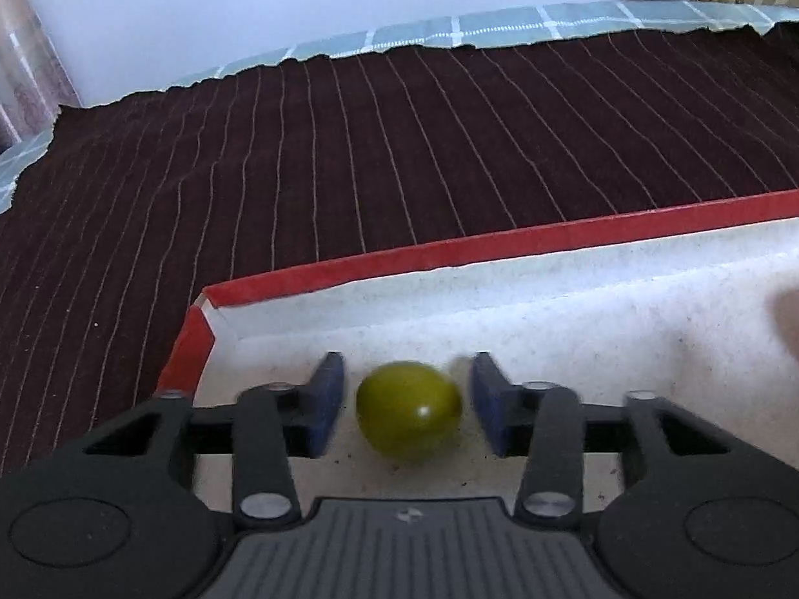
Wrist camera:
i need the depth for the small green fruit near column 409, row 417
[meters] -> About 0.137 m
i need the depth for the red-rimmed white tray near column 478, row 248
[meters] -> About 0.177 m
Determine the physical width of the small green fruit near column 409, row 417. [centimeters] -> About 3.3 cm
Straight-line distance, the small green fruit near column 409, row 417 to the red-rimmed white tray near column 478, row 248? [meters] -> About 0.069 m
